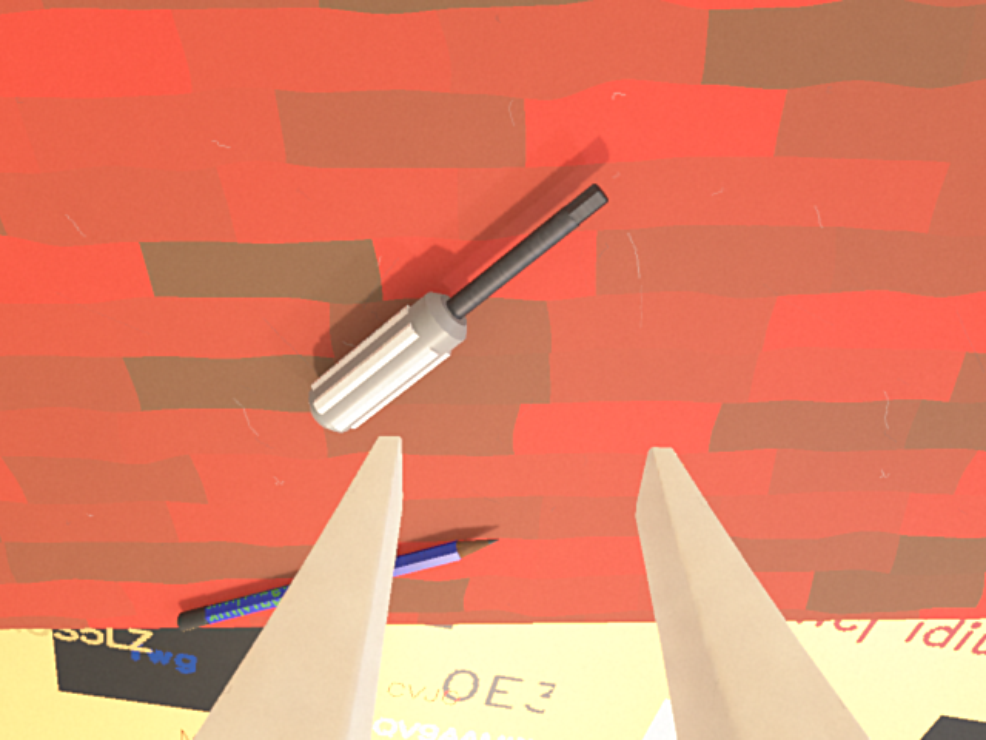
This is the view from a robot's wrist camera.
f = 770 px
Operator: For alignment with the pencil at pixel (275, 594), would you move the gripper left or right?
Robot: Left.
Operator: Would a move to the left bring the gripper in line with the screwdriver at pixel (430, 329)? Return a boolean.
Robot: True
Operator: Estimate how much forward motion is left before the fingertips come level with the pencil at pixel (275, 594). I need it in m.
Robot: 0.084 metres.
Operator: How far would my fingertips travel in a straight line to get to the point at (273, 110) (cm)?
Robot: 12.3 centimetres.
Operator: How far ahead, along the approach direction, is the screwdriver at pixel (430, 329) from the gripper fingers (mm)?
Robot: 78 millimetres.
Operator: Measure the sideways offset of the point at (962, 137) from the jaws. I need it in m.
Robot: 0.118 metres to the right.
